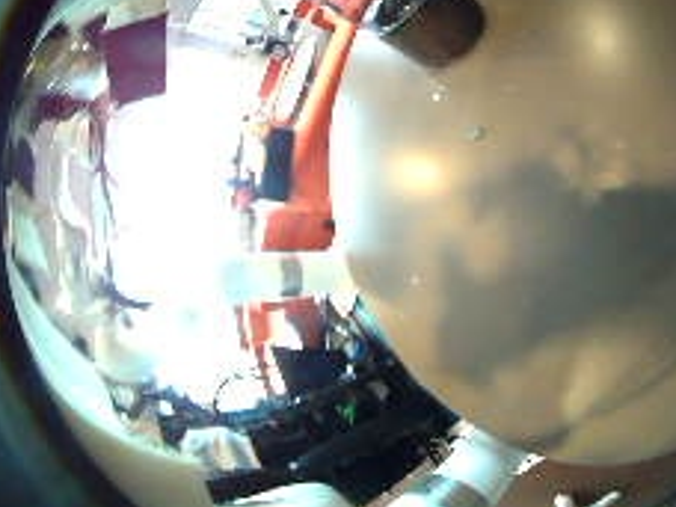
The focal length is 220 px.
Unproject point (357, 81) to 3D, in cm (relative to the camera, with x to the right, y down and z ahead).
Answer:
(1.9, -33.0, 35.2)

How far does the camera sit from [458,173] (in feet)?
0.636

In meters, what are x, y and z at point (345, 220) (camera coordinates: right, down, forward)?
(0.012, -0.057, 0.398)

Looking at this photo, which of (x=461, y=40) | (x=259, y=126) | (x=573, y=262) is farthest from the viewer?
(x=259, y=126)

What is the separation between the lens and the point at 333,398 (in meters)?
0.355

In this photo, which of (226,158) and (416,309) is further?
(226,158)

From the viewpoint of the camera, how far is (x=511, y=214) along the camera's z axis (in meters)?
0.151

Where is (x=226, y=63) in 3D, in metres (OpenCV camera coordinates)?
(-2.488, -3.404, 3.253)

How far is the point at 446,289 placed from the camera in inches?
8.78

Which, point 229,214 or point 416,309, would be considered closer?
point 416,309

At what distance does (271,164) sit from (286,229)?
624 mm

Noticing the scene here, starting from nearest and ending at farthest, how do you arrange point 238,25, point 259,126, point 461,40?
1. point 461,40
2. point 259,126
3. point 238,25

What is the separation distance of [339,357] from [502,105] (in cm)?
63.8

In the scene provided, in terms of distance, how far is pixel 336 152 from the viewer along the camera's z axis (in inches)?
16.53

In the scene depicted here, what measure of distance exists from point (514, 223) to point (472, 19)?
0.231 metres

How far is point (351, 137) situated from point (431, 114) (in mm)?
186

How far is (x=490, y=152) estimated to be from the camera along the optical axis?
0.159m

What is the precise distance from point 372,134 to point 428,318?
0.924 ft

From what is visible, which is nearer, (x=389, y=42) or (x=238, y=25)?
(x=389, y=42)

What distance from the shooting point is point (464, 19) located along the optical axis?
0.119 m

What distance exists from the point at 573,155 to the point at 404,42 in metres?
0.206

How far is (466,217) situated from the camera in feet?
0.629

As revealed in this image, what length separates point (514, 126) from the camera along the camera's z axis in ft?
0.435
